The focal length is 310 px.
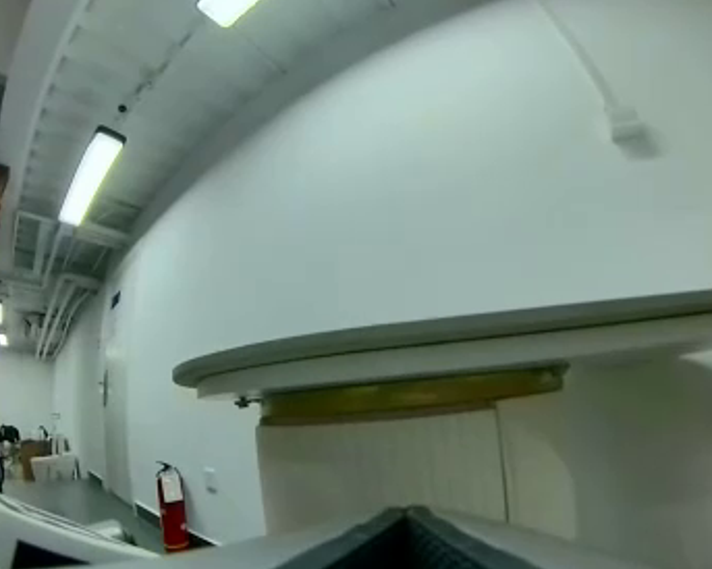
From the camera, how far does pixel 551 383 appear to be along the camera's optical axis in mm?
229

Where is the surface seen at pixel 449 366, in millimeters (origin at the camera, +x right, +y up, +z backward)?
(52, -45, -164)

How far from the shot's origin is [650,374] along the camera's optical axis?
442mm

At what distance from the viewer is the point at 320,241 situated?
1110mm

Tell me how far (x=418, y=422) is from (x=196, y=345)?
1.510m

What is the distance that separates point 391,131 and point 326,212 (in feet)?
1.180

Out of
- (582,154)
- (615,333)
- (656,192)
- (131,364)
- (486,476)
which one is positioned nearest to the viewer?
(615,333)

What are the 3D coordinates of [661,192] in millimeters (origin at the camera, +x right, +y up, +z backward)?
(685, 255, -529)

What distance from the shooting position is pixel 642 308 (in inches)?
4.86

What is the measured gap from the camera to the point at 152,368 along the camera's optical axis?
1.767 metres

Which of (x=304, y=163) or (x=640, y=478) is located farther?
(x=304, y=163)

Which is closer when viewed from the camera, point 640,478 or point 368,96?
point 640,478

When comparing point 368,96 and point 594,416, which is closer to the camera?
point 594,416

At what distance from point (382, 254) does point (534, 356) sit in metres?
0.792

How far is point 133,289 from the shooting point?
2.332 metres

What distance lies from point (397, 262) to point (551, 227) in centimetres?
41.9

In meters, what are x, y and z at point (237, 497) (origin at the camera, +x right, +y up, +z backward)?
(-0.505, -0.818, -1.051)

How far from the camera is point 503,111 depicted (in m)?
0.838

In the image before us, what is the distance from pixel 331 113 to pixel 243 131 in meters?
0.736

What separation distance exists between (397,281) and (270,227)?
0.683 m

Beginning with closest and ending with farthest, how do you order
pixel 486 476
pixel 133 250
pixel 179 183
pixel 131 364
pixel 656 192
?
pixel 486 476
pixel 656 192
pixel 131 364
pixel 179 183
pixel 133 250

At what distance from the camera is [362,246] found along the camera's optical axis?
989mm

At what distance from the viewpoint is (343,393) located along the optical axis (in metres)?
0.236
